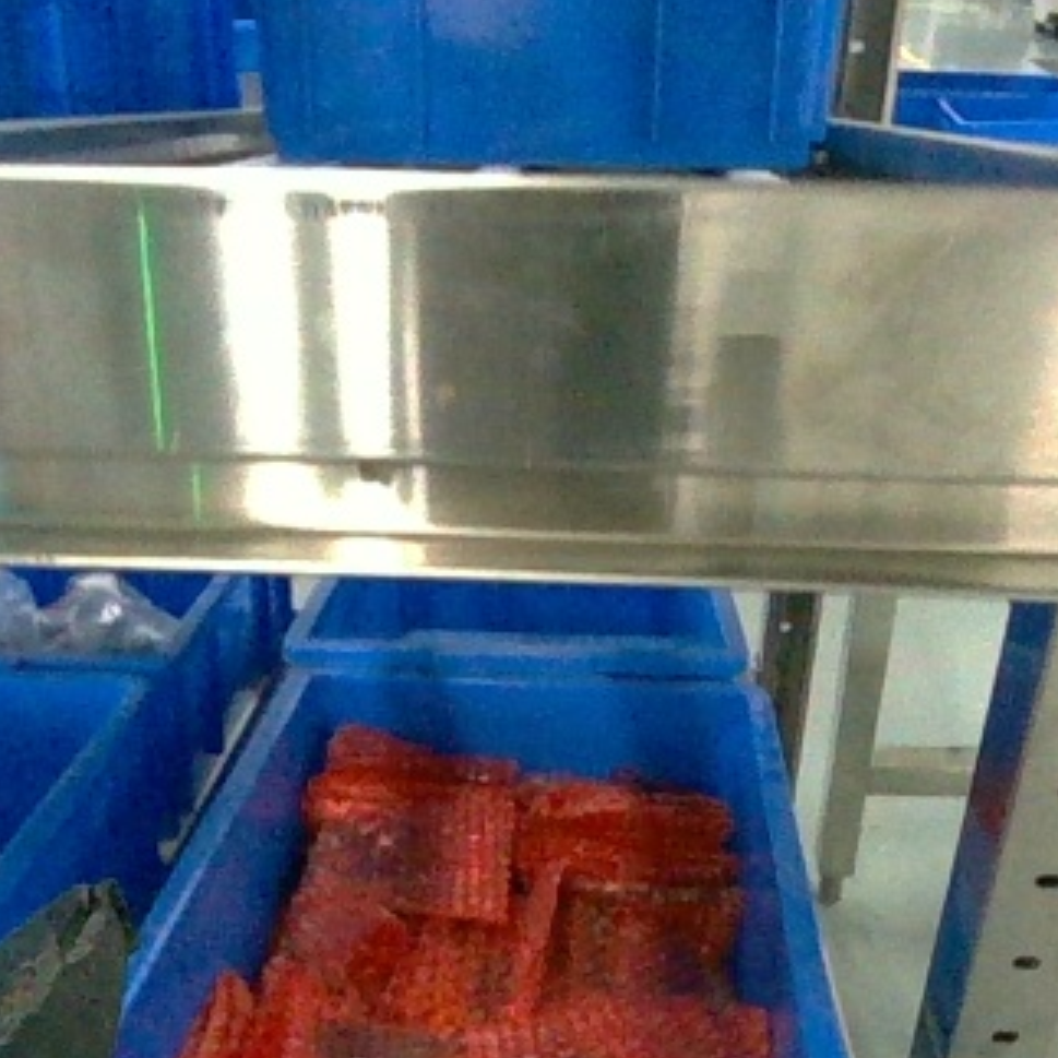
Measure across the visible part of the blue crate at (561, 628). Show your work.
True size ≈ 34.5 cm
Edge pixels: (296, 624), (742, 632)
Size in pixels = √((742 − 296)² + (632 − 624)²) = 446 px
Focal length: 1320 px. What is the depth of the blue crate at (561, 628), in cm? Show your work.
Depth = focal length × true size / size in pixels = 1320 × 34.5 / 446 = 102.1 cm
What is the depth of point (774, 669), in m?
1.268
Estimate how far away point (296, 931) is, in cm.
83.7
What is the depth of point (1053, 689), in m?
0.509
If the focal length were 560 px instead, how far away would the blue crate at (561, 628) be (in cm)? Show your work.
Depth = focal length × true size / size in pixels = 560 × 34.5 / 446 = 43.3 cm
